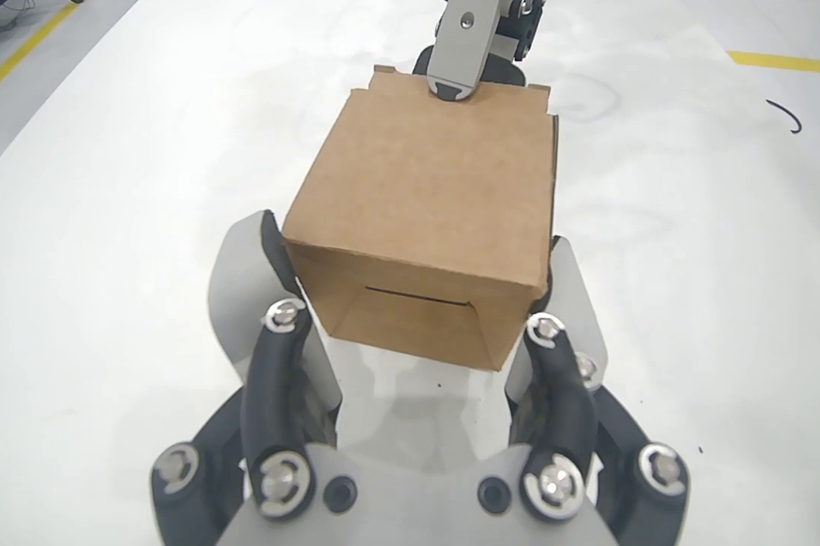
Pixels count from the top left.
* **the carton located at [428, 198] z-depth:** 116 mm.
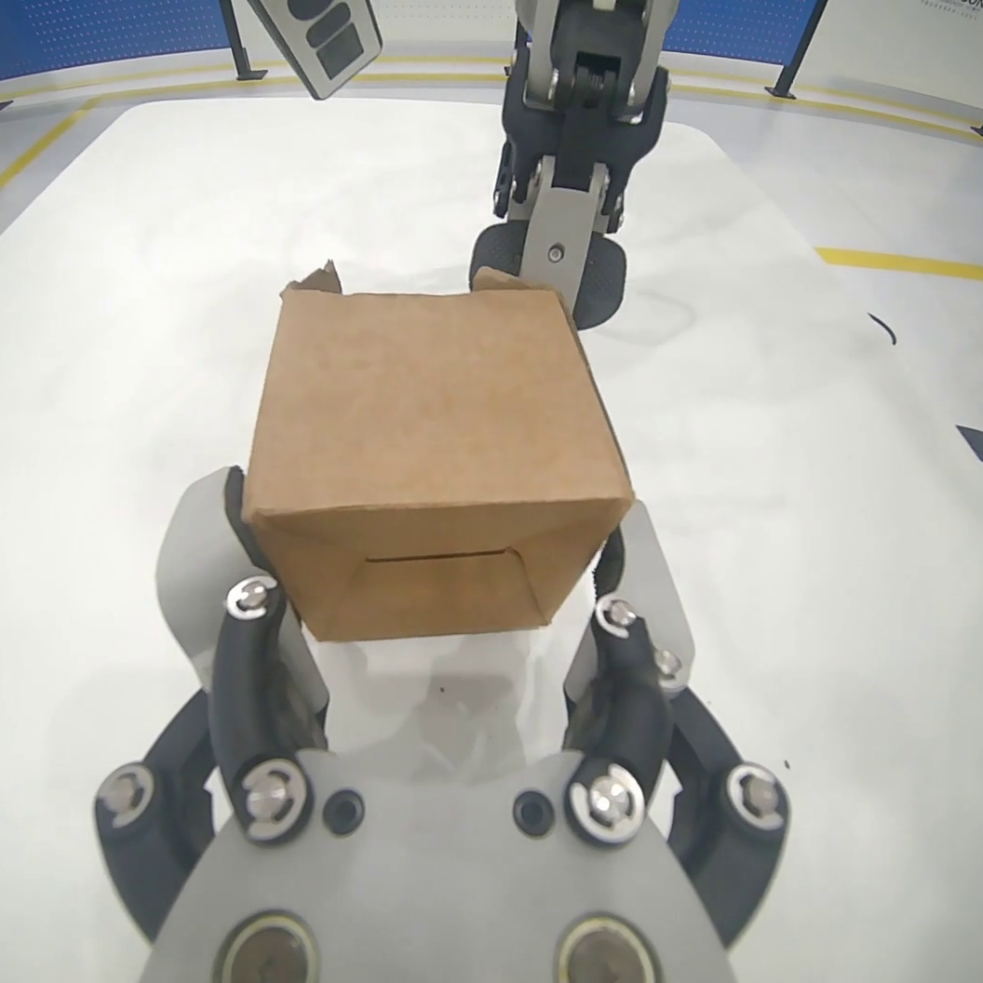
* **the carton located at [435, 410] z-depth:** 103 mm.
